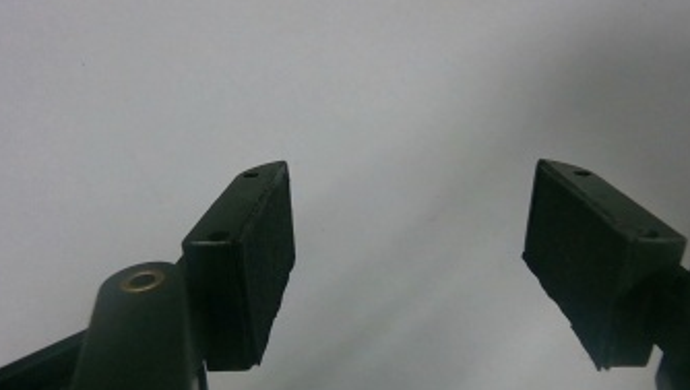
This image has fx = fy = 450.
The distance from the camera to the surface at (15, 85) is 221 mm.
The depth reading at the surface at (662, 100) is 221 mm.
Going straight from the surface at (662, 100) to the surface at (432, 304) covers 169 mm.
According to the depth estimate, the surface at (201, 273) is 78 mm from the camera.
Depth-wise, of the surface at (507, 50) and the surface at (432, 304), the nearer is the surface at (432, 304).
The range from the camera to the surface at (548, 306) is 167 mm.
